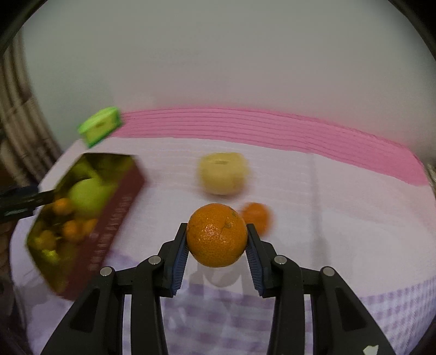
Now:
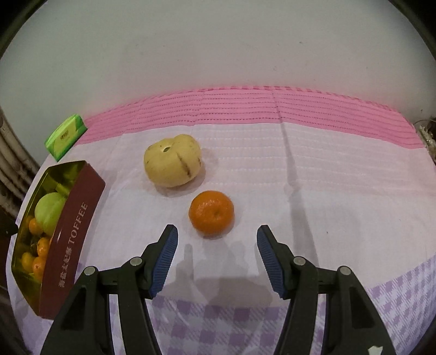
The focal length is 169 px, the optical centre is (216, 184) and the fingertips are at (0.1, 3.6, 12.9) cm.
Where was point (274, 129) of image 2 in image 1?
[302, 157]
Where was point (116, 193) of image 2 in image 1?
[160, 191]
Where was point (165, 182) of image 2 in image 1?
[214, 189]
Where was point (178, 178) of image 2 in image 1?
[226, 188]
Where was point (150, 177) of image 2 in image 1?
[203, 183]
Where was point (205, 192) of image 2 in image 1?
[244, 203]
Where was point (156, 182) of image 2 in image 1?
[207, 188]
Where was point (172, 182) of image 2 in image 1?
[220, 190]
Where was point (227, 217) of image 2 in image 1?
[262, 226]
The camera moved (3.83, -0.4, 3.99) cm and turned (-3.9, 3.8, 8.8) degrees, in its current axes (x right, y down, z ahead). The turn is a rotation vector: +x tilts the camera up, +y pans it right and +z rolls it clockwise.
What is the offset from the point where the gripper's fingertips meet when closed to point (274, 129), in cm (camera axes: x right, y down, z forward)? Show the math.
Same point in image 1: (302, 157)
Lens distortion: too large to triangulate
Depth ≈ 23.8 cm
Right of the camera ≈ 8.9 cm
Down from the camera ≈ -8.5 cm
Offset = (right, down, depth) - fingertips = (8.9, -8.5, 23.8) - (0.1, 3.6, 12.9) = (8.8, -12.1, 10.9) cm
Would closing now pinch that exact spot? no
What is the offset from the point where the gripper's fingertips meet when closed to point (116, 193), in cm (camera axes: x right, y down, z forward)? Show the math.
Same point in image 1: (160, 191)
Lens distortion: too large to triangulate
Depth ≈ 20.5 cm
Right of the camera ≈ -14.1 cm
Down from the camera ≈ 1.3 cm
Offset = (right, down, depth) - fingertips = (-14.1, 1.3, 20.5) - (0.1, 3.6, 12.9) = (-14.2, -2.3, 7.6) cm
Would closing now pinch that exact spot? no
